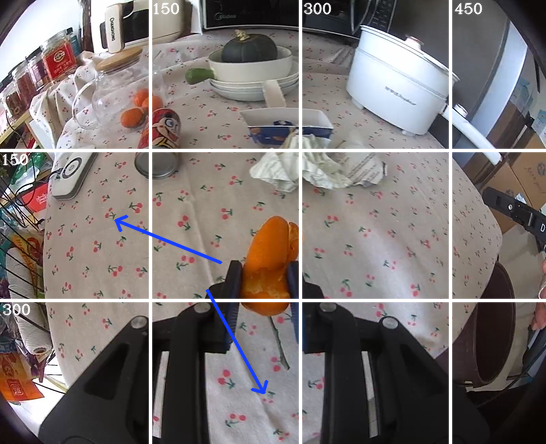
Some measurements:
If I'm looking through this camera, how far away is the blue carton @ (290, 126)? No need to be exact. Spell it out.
Eight inches.

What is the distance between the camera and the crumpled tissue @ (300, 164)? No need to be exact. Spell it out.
Eight inches.

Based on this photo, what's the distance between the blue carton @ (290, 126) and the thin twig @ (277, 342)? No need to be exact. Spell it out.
Eight inches.

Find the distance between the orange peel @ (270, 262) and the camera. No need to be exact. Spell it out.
Four inches.

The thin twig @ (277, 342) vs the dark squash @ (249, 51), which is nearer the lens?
The thin twig.

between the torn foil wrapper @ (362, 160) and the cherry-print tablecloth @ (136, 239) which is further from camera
The torn foil wrapper.

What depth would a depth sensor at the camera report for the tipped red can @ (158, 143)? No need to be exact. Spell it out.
Eight inches.

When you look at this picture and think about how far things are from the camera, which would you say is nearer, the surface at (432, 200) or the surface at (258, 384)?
The surface at (258, 384).

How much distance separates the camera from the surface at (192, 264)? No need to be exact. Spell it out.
Seven inches.

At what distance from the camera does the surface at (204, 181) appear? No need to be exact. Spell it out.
Nine inches.

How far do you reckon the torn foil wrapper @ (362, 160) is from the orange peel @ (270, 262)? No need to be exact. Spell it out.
Seven inches.

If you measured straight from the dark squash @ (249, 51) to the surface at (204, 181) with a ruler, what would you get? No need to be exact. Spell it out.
Nine inches.

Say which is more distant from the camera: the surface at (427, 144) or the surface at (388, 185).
The surface at (427, 144).

